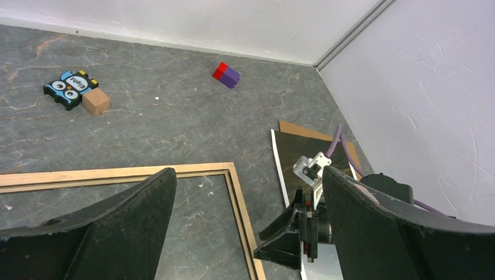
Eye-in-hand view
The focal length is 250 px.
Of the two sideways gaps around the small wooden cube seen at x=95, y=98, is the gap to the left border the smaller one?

Yes

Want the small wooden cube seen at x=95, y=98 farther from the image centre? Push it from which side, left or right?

Right

